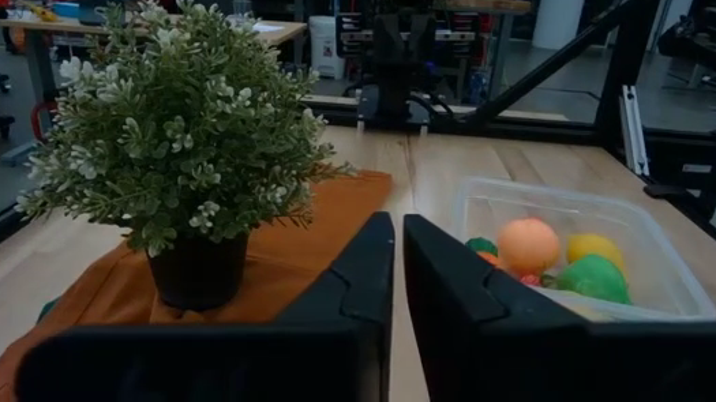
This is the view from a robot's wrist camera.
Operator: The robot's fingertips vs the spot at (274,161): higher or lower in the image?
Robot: lower
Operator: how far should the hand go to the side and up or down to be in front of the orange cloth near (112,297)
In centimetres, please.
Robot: left 20.2 cm and down 16.0 cm
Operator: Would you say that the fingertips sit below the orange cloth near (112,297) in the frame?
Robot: no
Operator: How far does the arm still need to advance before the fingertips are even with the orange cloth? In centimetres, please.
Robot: approx. 18.6 cm
